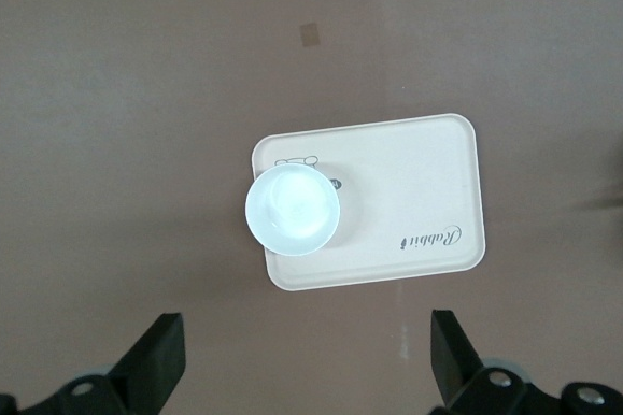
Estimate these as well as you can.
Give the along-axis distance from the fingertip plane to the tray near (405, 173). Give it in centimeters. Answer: 41.5
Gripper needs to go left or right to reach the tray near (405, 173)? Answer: right
